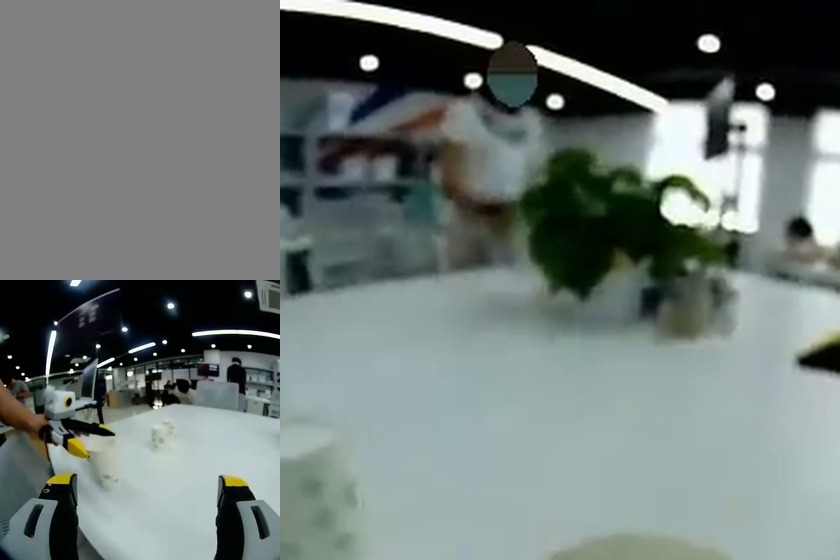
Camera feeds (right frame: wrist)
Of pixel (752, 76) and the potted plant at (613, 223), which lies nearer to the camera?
potted plant at (613, 223)
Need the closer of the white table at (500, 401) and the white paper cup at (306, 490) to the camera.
white paper cup
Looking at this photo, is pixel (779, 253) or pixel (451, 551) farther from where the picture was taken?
pixel (779, 253)
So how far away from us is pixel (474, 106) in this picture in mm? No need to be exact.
1600
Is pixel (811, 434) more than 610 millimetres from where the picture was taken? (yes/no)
No
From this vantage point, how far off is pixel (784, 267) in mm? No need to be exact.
3583
